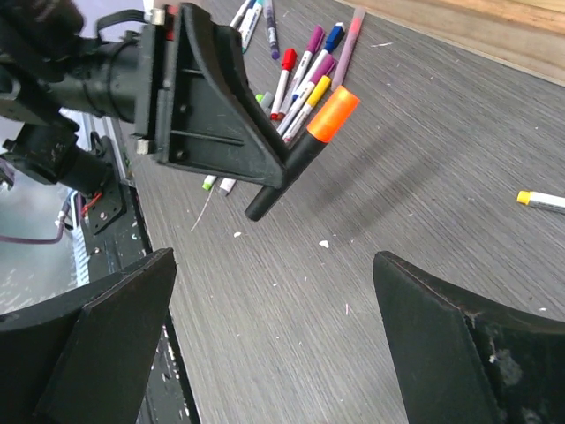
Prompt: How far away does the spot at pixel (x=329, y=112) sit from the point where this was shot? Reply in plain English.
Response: The depth of the spot at pixel (x=329, y=112) is 21 centimeters.

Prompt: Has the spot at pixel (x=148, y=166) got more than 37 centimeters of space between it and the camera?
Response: Yes

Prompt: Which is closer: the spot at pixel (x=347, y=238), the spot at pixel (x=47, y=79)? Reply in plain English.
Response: Measured from the camera, the closer of the spot at pixel (x=347, y=238) and the spot at pixel (x=47, y=79) is the spot at pixel (x=47, y=79).

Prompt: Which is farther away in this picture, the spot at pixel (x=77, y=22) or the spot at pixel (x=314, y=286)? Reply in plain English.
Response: Out of the spot at pixel (x=77, y=22) and the spot at pixel (x=314, y=286), the one further from the camera is the spot at pixel (x=314, y=286).

